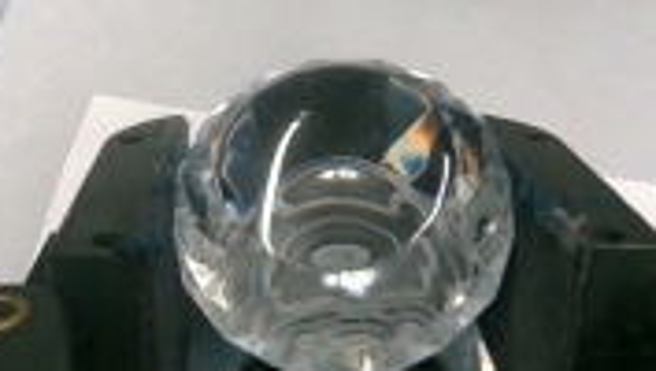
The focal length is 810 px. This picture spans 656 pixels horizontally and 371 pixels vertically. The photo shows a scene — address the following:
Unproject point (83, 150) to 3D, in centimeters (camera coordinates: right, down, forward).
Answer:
(-5.4, -0.8, 17.5)

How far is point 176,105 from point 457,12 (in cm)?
7.0

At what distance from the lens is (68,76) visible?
18.5 cm

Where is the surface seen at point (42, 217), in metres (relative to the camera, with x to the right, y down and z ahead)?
(-0.061, 0.007, 0.168)

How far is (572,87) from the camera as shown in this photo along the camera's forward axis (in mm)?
185

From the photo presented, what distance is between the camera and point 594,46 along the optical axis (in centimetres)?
19.1

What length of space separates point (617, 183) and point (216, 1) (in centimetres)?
10.1

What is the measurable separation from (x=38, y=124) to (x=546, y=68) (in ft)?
0.378

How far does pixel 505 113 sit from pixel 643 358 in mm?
104

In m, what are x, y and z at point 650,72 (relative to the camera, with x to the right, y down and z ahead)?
(0.073, -0.025, 0.187)

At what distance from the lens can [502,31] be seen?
7.56 inches

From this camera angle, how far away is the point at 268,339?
8.9 centimetres

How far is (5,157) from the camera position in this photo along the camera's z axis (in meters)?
0.174

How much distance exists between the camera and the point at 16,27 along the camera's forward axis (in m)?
0.191

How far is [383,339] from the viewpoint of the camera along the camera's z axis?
9.0cm

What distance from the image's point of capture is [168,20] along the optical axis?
193 mm
